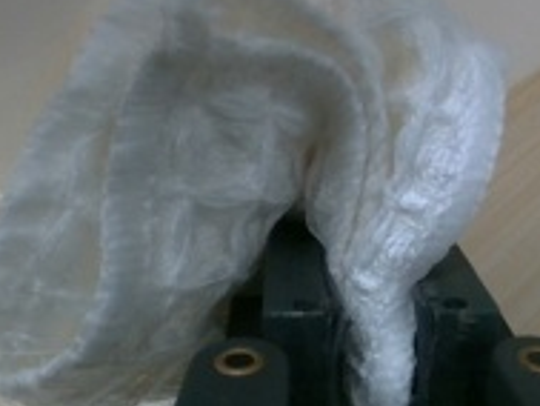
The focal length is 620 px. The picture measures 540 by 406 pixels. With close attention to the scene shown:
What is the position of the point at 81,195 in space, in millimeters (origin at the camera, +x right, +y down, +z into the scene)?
(-26, -1, 88)

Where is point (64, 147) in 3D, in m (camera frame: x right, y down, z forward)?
(-0.028, -0.008, 0.087)

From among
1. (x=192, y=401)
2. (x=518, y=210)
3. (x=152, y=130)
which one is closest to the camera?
(x=192, y=401)

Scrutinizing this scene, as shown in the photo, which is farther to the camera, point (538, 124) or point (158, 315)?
point (538, 124)

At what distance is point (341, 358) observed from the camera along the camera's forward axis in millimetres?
85

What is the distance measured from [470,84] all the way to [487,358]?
0.118 feet

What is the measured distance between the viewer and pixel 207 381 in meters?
0.068

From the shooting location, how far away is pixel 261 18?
0.281 feet

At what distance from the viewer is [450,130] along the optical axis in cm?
8.2

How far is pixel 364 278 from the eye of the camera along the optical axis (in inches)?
3.33

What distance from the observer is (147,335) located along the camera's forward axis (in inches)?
3.61

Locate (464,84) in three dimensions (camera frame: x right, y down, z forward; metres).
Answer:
(0.026, -0.016, 0.082)

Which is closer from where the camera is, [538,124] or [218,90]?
[218,90]

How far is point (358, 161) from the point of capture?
87 millimetres

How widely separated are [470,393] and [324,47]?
50 mm

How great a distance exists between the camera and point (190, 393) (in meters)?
0.066

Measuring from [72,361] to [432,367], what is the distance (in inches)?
2.05

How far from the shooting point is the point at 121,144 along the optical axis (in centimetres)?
8.3

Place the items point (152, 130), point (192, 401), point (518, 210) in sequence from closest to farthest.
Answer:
point (192, 401) → point (152, 130) → point (518, 210)

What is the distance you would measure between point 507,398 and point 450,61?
0.145 ft

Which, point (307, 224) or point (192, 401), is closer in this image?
point (192, 401)

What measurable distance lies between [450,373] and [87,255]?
52mm
